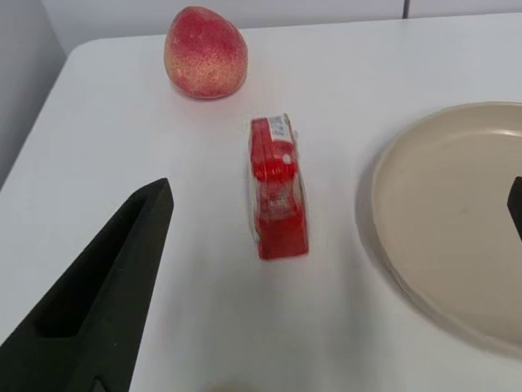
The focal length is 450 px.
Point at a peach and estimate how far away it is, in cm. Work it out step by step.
Location: (204, 56)
Edges: (203, 98), (207, 9)
Size in the image = sqrt((207 - 203)**2 + (98 - 9)**2) = 89 px
True size ~ 7.5 cm
Depth = focal length * true size / size in the image = 450 * 7.5 / 89 = 37.9 cm
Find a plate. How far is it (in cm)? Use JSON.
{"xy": [450, 165], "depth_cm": 35.7}
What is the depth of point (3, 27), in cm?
42.1
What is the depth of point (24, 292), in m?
0.306
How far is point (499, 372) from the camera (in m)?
0.261
